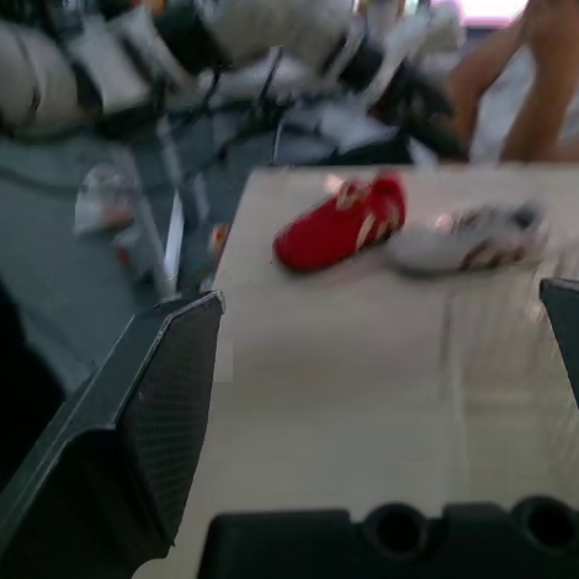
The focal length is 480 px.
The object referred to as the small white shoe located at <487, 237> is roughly fifteen centimetres long.
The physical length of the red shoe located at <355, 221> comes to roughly sixteen centimetres.
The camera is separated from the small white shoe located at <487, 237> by forty-six centimetres.
